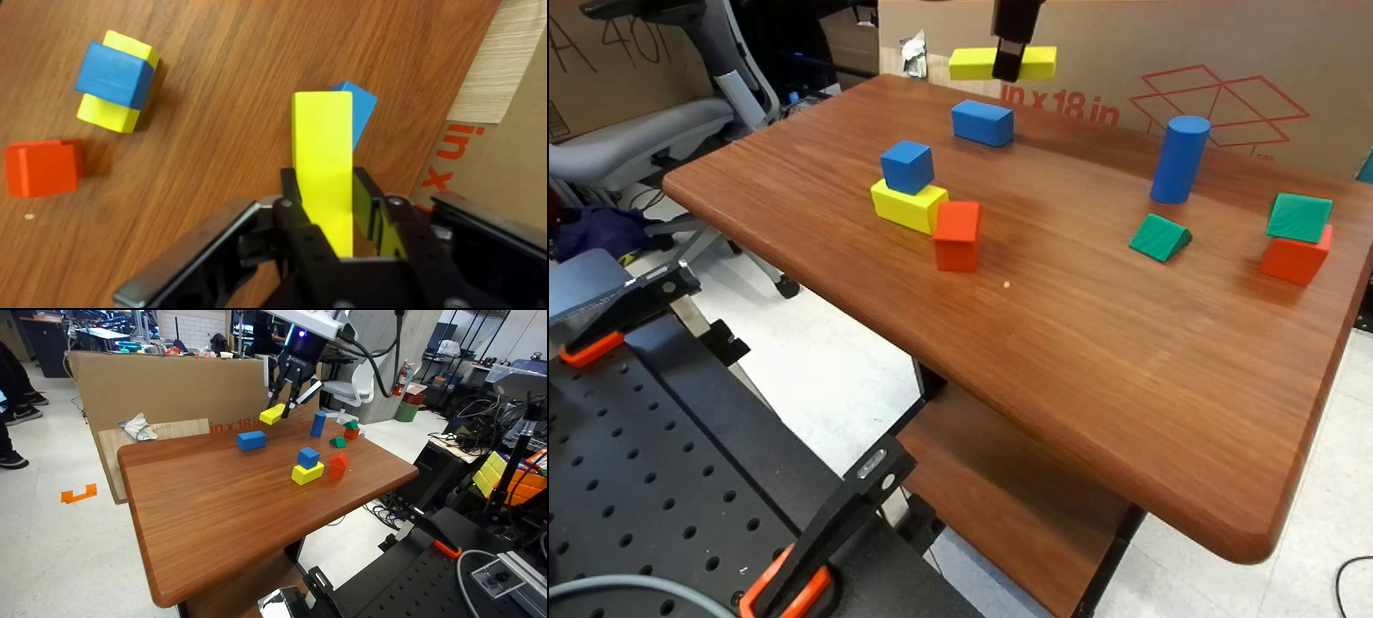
measured depth of the blue block at [362, 108] ... 22.6 centimeters
measured depth of the point at [352, 48] ... 24.8 centimeters
measured depth of the point at [278, 22] ... 23.6 centimeters
measured depth of the point at [498, 240] ... 10.2 centimeters
measured depth of the point at [409, 127] ... 26.4 centimeters
measured depth of the point at [373, 38] ... 25.0 centimeters
estimated 3D distance, the point at [409, 127] to the blue block at [362, 108] ... 6.4 centimeters
